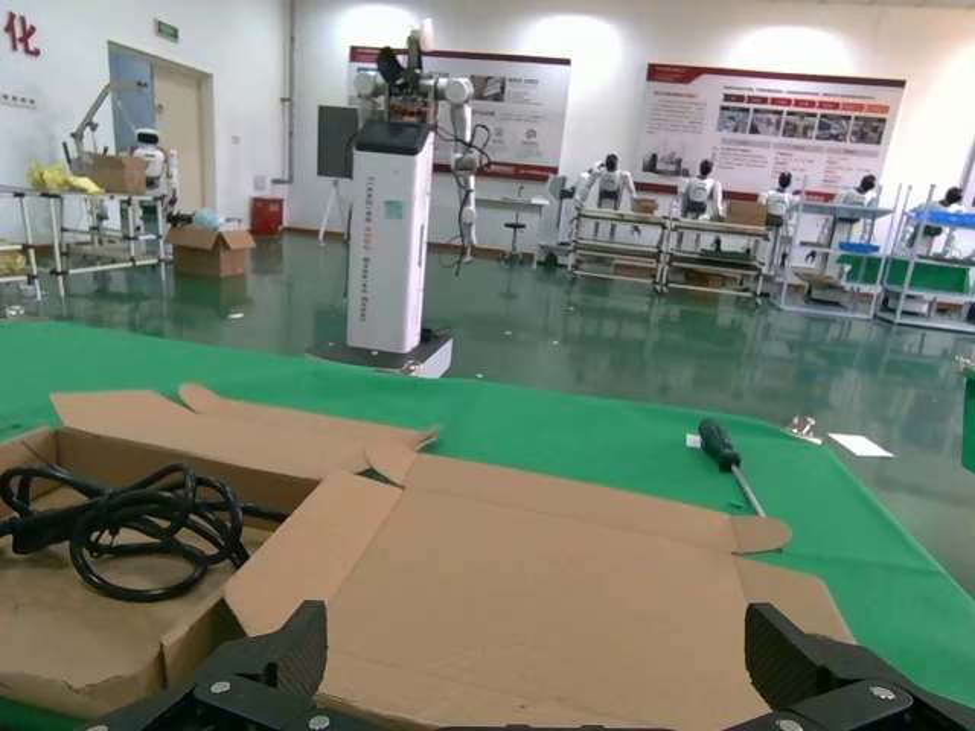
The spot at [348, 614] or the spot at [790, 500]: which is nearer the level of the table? the spot at [790, 500]
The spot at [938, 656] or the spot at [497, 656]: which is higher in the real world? the spot at [497, 656]
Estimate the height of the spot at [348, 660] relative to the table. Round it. about 5 cm
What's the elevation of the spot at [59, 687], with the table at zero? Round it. about 5 cm
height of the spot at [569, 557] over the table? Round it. about 5 cm
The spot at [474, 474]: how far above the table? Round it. about 6 cm
